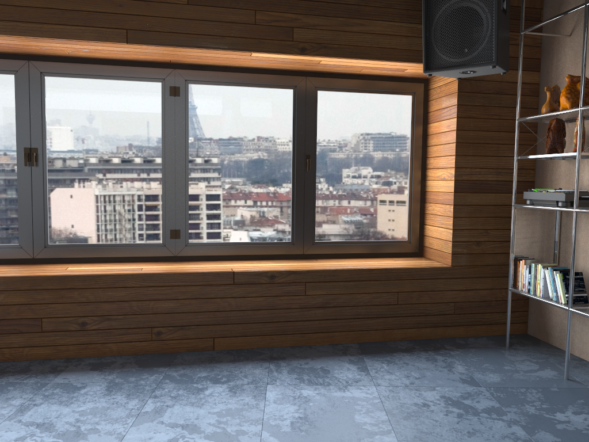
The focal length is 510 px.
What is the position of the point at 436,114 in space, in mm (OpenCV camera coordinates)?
(1089, -811, 3916)

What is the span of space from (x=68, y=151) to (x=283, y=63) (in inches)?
63.8

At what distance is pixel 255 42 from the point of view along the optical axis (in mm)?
3291

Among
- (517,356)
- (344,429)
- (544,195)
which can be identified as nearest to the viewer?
(344,429)

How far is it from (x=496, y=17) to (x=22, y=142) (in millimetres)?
3112

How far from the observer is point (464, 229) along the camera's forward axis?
3.71 m

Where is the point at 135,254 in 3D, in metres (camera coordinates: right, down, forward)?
(-1.15, 0.25, 3.67)

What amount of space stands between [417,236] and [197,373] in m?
2.07

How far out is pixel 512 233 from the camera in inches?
136

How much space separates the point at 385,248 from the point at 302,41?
1704 mm

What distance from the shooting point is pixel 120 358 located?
126 inches

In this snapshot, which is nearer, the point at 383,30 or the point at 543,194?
the point at 543,194

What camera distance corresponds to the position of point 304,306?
349cm

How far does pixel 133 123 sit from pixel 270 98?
1.01 metres

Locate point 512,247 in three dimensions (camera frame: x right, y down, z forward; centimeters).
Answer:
(148, 19, 346)

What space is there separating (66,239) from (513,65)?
3.42 metres

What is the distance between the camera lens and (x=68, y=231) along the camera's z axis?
3.59m

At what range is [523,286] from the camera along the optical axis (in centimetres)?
341

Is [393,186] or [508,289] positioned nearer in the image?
[508,289]

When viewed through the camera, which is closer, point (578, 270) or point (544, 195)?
point (544, 195)

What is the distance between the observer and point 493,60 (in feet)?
9.68

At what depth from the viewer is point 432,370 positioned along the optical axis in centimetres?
308

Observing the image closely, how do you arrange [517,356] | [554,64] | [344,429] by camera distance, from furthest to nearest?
[554,64] > [517,356] > [344,429]
